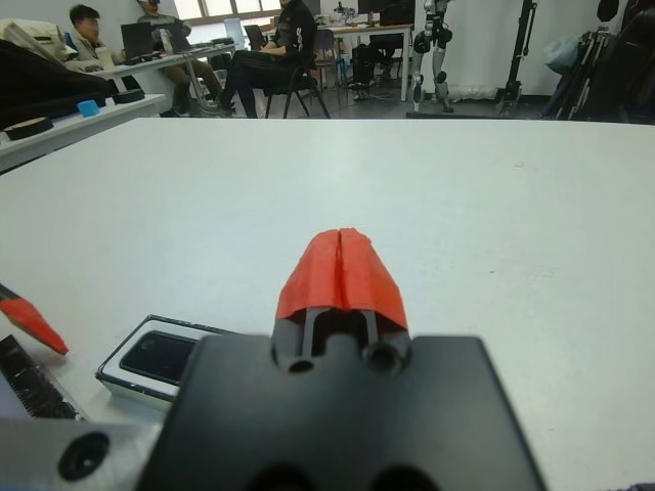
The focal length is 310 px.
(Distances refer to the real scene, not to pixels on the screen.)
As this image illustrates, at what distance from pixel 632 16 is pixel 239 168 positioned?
6.040 feet

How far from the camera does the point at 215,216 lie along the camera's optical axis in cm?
36.0

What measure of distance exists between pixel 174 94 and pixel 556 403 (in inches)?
161.37

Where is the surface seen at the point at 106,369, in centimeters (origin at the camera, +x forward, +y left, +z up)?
(18.3, 13.9, -6.4)

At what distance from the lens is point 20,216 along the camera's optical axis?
41.6 cm

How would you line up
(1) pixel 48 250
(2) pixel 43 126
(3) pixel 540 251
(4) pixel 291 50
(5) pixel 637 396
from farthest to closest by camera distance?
1. (4) pixel 291 50
2. (2) pixel 43 126
3. (1) pixel 48 250
4. (3) pixel 540 251
5. (5) pixel 637 396

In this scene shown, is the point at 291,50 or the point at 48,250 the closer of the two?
the point at 48,250

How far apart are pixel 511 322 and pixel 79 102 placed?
1.506 metres

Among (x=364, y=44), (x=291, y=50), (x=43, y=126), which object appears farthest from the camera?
(x=364, y=44)

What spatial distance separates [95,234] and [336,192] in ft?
0.942

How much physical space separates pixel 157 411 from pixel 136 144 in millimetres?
648

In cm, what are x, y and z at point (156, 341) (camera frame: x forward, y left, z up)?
(19.7, 11.7, -4.9)

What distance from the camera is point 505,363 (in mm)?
183

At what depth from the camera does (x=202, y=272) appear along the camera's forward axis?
280mm

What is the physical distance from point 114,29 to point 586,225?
167.05 inches

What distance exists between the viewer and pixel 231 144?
0.572 meters

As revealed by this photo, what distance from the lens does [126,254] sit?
316 millimetres

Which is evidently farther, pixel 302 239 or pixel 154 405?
pixel 302 239

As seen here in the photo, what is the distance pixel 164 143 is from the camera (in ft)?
2.044

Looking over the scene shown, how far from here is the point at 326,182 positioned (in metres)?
0.405

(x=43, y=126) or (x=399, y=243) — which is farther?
(x=43, y=126)

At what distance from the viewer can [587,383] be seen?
0.168 meters

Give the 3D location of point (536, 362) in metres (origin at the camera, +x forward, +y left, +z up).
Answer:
(0.182, -0.119, -0.058)
